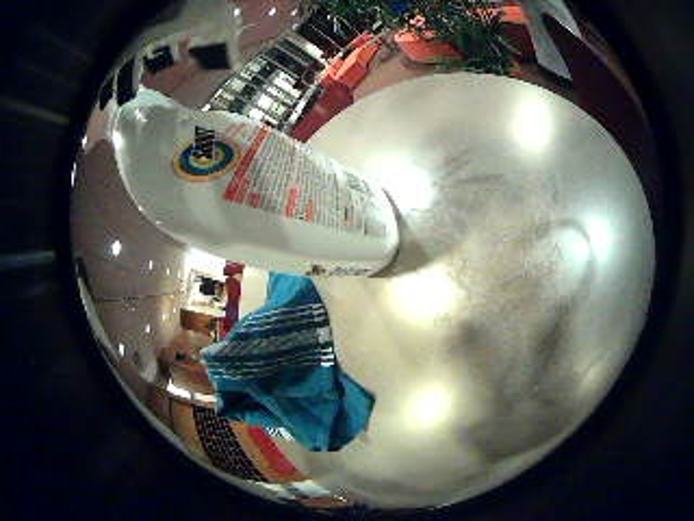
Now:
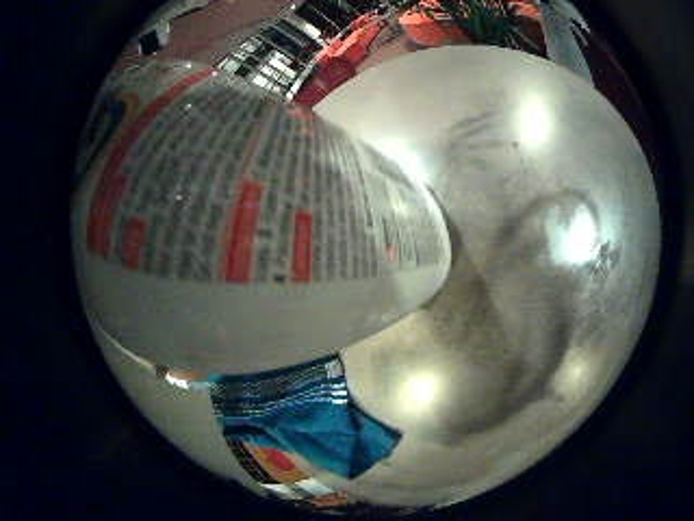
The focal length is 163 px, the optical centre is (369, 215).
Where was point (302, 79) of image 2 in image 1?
[306, 98]
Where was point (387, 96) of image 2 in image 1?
[368, 128]
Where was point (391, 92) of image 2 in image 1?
[371, 124]
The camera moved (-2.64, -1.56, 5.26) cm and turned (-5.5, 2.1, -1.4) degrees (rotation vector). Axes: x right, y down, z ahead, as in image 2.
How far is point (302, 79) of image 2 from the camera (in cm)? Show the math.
In image 1: (306, 98)
Lens distortion: too large to triangulate
Depth ~ 350.2 cm
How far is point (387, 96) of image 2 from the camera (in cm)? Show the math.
In image 1: (368, 128)
Lens distortion: too large to triangulate
Depth ~ 15.9 cm
